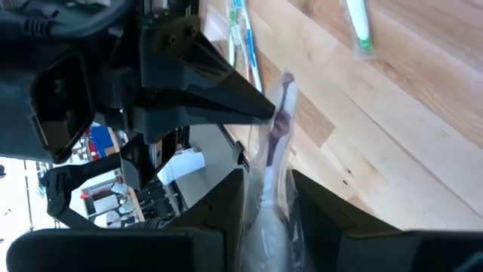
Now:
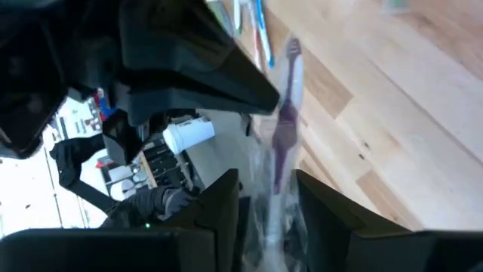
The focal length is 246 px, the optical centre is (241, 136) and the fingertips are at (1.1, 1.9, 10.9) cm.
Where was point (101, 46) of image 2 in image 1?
[124, 72]
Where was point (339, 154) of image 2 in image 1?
[326, 181]
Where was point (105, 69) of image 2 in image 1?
[126, 92]
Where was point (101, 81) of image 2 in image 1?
[123, 101]
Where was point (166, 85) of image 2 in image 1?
[176, 104]
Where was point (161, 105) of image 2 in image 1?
[172, 123]
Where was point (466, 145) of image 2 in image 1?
[431, 169]
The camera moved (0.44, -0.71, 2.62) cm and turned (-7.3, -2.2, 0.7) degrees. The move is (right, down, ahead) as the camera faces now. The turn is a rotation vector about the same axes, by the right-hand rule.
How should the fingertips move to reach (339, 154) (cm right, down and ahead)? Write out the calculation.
In image 1: (326, 181)
Lens distortion: small
Corrected for the turn = (326, 181) rotated by (7.3, 2.2, -0.7) degrees = (336, 148)
Shift in y = 148 - 154 = -6 px, too small to triangulate
Depth by eye ≈ 32.9 cm
Right of the camera = (x - centre x) · depth / focal length = (339 - 241) · 32.9 / 246 = 13.1 cm
Down from the camera = (y - centre y) · depth / focal length = (154 - 136) · 32.9 / 246 = 2.4 cm
Offset = (right, down, depth) - fingertips = (13.1, 2.4, 32.9) - (1.1, 1.9, 10.9) = (12.0, 0.5, 22.0) cm
Between the fingers? no
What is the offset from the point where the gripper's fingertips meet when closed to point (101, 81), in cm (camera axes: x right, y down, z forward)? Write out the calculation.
In image 1: (123, 101)
Lens distortion: small
Corrected for the turn = (123, 101) rotated by (7.3, 2.2, -0.7) degrees = (131, 71)
Shift in x = 131 - 101 = 30 px
Pixels from centre = 131 - 241 = -110 px
Depth = (focal length · move right - pixels from centre · move ahead) / shift = (246 · 0.44 - (-110) · 2.62) / 30 = (108.24 - (-288.2)) / 30 = 396.44 / 30 = 13.2 cm
Right of the camera = (x - centre x) · depth / focal length = (101 - 241) · 13.2 / 246 = -7.5 cm
Down from the camera = (y - centre y) · depth / focal length = (81 - 136) · 13.2 / 246 = -3.0 cm
Offset = (right, down, depth) - fingertips = (-7.5, -3.0, 13.2) - (1.1, 1.9, 10.9) = (-8.6, -4.9, 2.3) cm
Between the fingers? no
